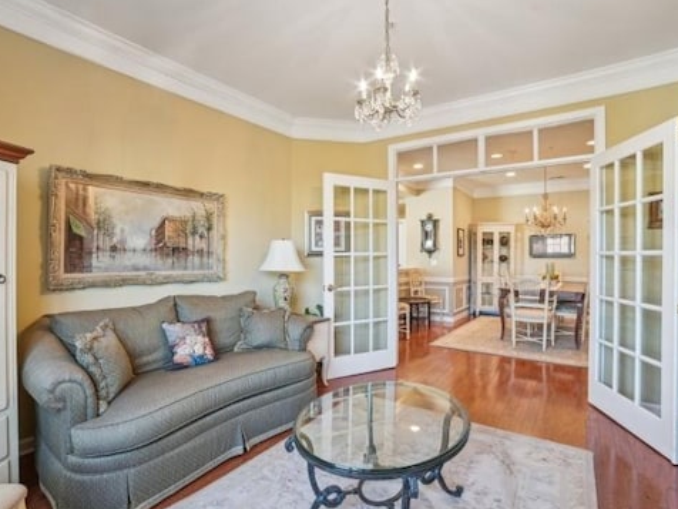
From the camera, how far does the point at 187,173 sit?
332 centimetres

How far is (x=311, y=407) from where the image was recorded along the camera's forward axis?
7.16 ft

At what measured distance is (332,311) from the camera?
396 centimetres

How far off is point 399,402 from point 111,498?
5.12ft

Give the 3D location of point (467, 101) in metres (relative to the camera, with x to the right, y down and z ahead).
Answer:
(1.22, -1.46, 3.99)

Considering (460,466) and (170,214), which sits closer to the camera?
(460,466)

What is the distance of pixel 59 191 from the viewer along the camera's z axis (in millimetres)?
2453

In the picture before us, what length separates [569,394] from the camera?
370 cm

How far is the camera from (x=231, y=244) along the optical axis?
3.72 metres

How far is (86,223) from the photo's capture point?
2605 mm

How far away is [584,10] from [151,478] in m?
3.68

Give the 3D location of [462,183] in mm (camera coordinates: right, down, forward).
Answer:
(2447, -1423, 8296)

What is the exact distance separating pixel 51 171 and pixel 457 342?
206 inches

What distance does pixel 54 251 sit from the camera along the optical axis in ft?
7.98

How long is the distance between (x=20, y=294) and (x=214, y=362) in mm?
1255

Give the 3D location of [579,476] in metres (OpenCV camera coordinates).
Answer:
(1.32, 1.24, 2.28)

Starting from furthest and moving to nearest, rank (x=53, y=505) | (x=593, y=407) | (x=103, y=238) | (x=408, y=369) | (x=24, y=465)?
1. (x=408, y=369)
2. (x=593, y=407)
3. (x=103, y=238)
4. (x=24, y=465)
5. (x=53, y=505)

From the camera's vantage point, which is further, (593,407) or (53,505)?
(593,407)

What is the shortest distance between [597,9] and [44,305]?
3.95 m

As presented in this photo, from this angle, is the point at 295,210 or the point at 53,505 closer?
the point at 53,505

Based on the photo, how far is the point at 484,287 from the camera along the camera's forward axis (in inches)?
353

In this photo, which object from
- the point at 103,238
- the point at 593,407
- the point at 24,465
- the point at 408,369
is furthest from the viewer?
the point at 408,369

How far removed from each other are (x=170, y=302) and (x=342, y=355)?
1917 millimetres
